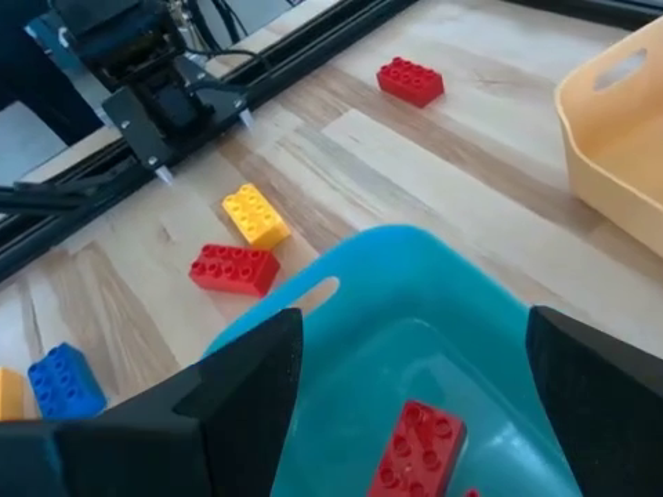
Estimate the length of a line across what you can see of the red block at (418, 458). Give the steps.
True size ≈ 3.3 cm
Edges: (387, 446), (450, 471)
Apparent size = √((450 − 387)² + (471 − 446)²) = 68 px
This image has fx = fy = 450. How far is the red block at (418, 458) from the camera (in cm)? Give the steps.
Distance = focal length × true size ÷ apparent size = 450 × 3.3 ÷ 68 = 21.8 cm
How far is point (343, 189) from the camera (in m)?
0.388
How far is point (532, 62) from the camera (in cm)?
42.7
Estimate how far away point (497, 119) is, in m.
0.391
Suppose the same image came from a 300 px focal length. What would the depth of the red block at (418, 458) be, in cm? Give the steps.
Distance = focal length × true size ÷ apparent size = 300 × 3.3 ÷ 68 = 14.6 cm
